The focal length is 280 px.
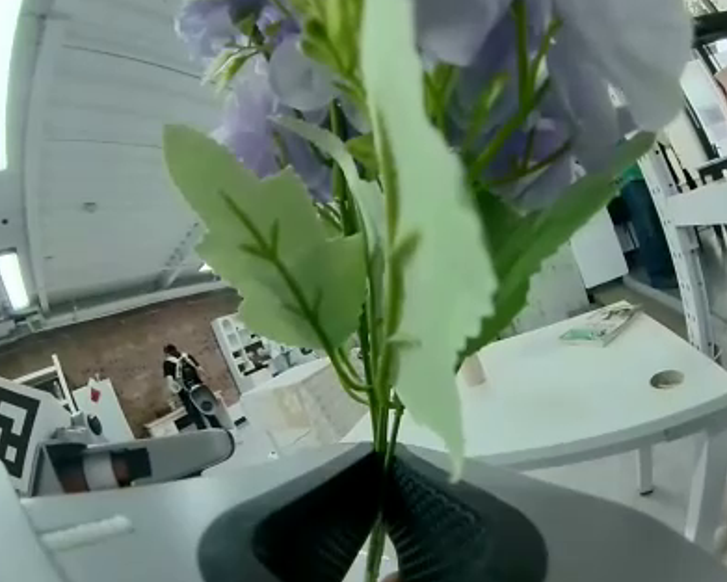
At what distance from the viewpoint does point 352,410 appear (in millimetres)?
1869

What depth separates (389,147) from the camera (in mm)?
73

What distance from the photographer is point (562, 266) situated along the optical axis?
8.655 feet

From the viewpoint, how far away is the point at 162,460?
0.145 metres

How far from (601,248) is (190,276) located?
5.858m

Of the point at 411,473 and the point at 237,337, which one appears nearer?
the point at 411,473

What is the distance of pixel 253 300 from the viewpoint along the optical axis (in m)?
0.097

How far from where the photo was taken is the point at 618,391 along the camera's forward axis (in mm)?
350

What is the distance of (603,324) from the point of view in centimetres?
58.1

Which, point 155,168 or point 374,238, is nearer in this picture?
point 374,238

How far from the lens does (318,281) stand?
96mm

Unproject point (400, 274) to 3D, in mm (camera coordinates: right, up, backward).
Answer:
(11, 5, -80)

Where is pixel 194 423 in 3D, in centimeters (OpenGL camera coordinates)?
(-238.7, -178.9, -340.3)

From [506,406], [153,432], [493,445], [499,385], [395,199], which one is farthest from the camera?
[153,432]

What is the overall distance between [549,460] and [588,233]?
124.69 inches

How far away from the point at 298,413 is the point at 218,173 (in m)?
1.878

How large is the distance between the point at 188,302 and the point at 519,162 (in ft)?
17.866

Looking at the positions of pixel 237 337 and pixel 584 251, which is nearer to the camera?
pixel 584 251

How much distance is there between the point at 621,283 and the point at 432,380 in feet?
12.032

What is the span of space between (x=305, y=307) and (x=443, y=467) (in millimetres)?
72

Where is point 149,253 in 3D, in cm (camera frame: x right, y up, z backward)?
(-294.3, 54.5, -342.7)

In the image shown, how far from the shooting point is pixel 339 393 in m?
1.862

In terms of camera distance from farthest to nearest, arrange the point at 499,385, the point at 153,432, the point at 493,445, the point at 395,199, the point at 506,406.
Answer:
the point at 153,432 → the point at 499,385 → the point at 506,406 → the point at 493,445 → the point at 395,199
